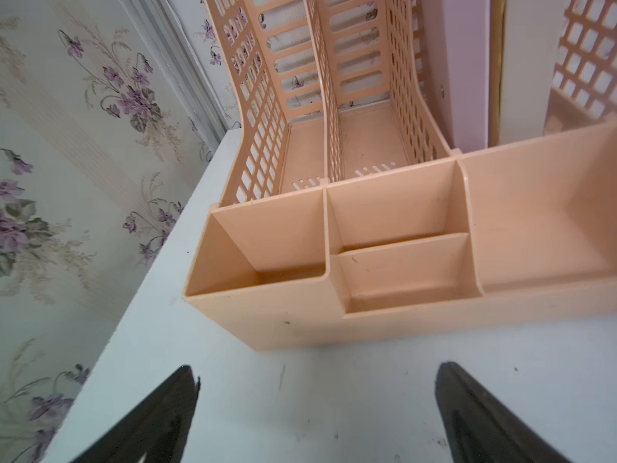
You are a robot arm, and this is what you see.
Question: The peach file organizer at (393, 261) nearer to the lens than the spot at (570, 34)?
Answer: yep

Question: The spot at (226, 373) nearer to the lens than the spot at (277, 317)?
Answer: nope

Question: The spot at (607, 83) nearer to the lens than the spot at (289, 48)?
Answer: yep

